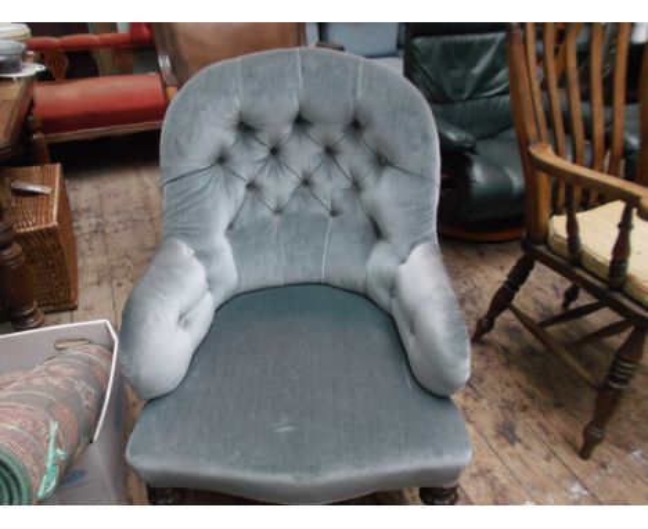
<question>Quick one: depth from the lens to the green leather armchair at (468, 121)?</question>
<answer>Around 2461 mm</answer>
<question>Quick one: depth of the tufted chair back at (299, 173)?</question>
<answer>Around 1544 mm</answer>
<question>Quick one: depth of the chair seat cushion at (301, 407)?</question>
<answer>Around 1286 mm</answer>
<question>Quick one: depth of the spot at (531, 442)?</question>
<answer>Around 1624 mm</answer>
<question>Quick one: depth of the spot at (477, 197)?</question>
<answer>Around 2065 mm</answer>
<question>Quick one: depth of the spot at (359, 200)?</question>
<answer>Around 1537 mm</answer>
